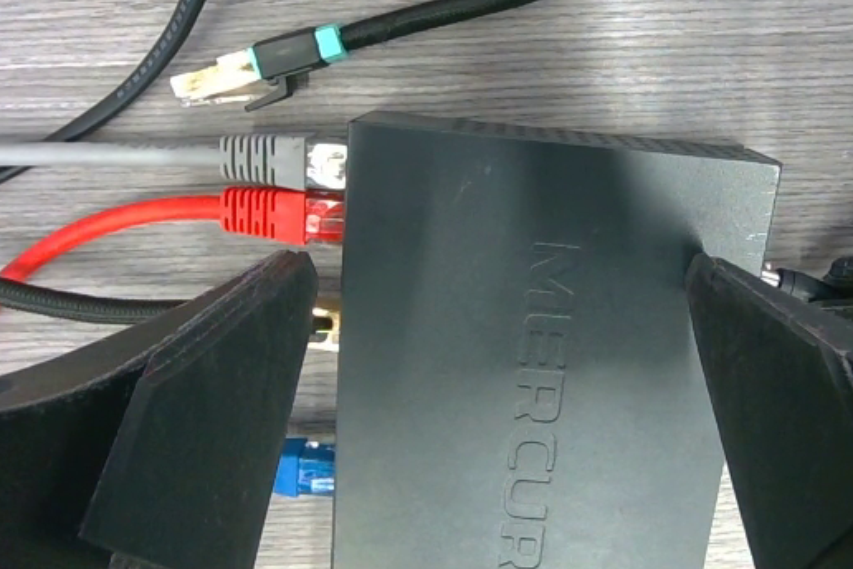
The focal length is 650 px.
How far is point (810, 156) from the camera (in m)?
0.171
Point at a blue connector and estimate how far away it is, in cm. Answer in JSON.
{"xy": [306, 463], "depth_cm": 17.2}
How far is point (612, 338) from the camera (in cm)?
15.5
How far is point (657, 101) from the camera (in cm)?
16.8
